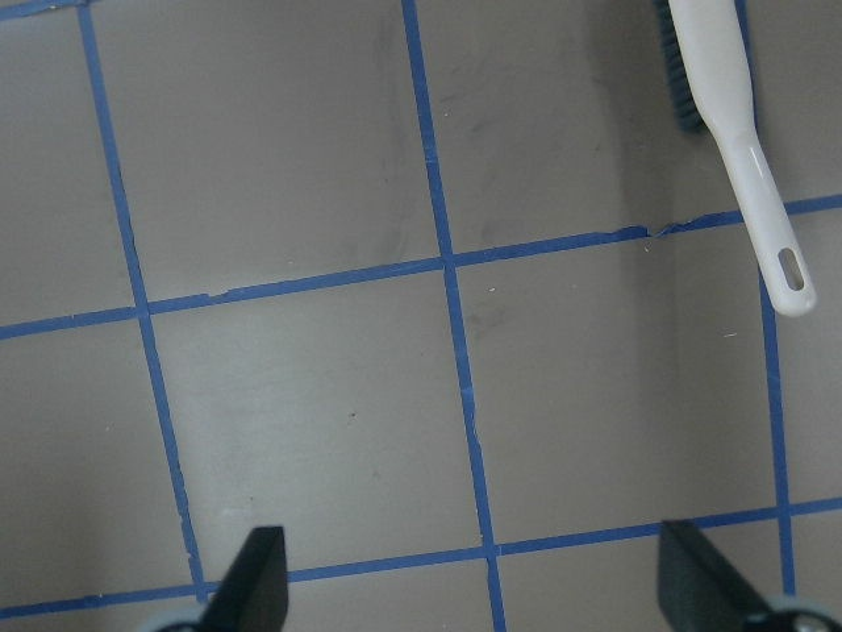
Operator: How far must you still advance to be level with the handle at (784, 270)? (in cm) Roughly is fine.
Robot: Something like 23 cm.
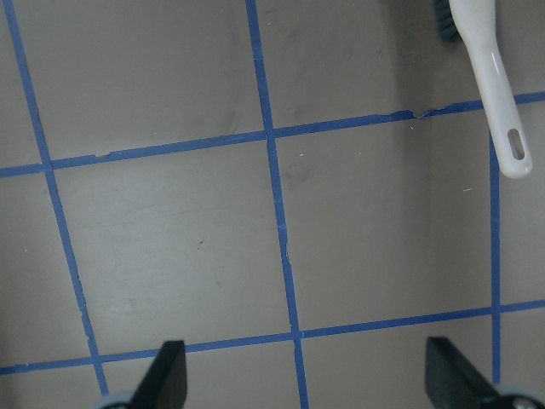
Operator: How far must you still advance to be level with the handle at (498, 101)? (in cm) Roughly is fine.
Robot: Something like 19 cm.
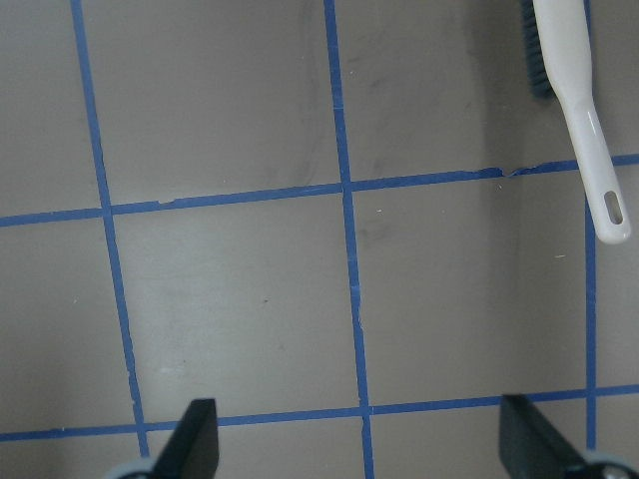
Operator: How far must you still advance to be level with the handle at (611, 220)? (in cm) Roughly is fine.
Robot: Something like 22 cm.
